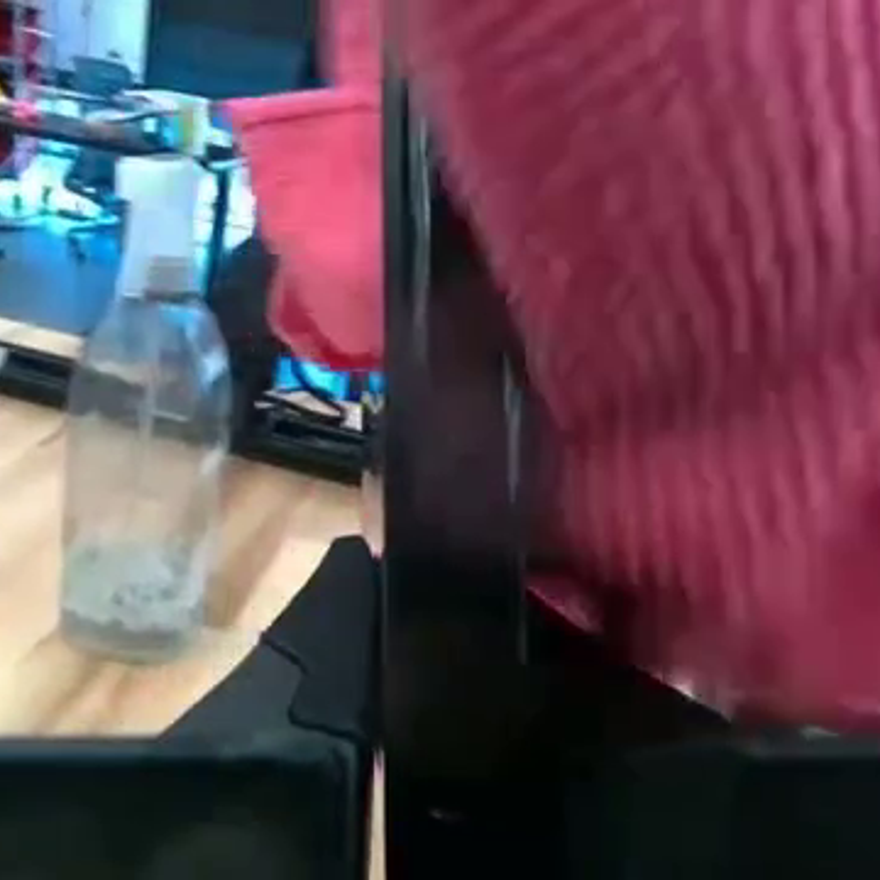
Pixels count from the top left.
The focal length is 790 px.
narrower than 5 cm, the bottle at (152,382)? No
